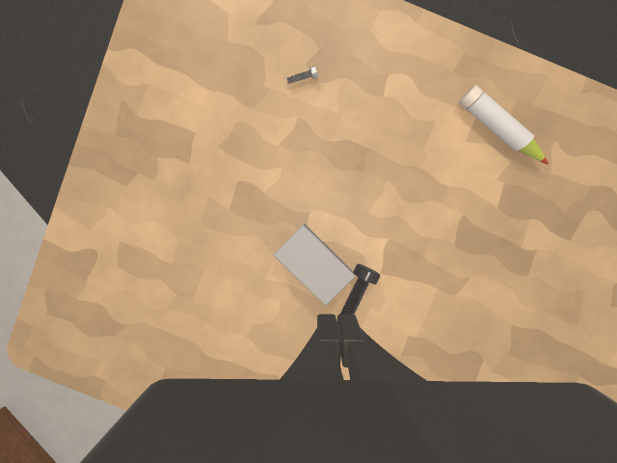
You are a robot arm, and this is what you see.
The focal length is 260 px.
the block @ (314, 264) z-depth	20.9 centimetres
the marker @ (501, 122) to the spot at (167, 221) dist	30.5 centimetres
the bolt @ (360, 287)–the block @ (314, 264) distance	4.8 centimetres
